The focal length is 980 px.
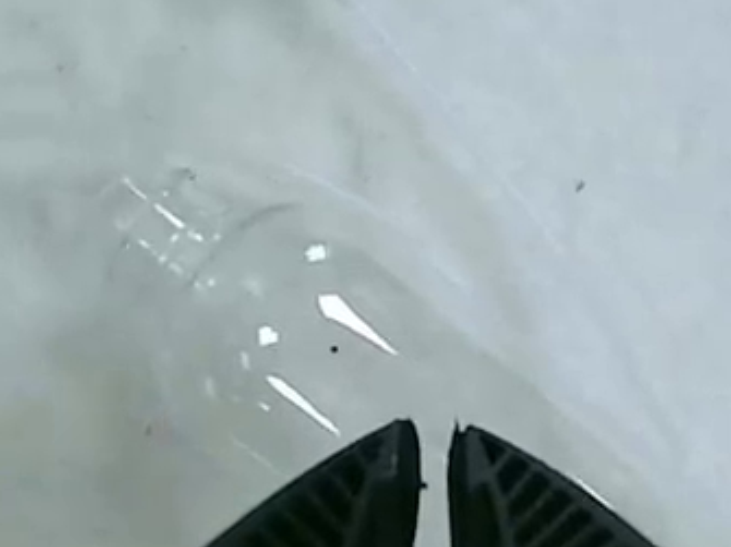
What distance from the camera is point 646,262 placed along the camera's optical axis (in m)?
0.171

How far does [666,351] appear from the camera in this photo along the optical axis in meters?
0.170

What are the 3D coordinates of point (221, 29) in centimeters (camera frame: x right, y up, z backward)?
(-2.3, 3.9, -16.7)

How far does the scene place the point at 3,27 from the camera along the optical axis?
163 mm

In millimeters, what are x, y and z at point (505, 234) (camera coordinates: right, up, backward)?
(24, 7, -167)

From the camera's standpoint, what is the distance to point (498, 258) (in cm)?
16.7

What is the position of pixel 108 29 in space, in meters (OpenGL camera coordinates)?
(-0.040, 0.038, -0.166)

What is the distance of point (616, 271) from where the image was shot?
0.558 feet

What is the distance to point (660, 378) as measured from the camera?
0.169 meters

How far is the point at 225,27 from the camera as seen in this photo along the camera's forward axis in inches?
6.58

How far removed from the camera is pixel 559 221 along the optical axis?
170 millimetres

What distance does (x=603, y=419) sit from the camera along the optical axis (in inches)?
6.55
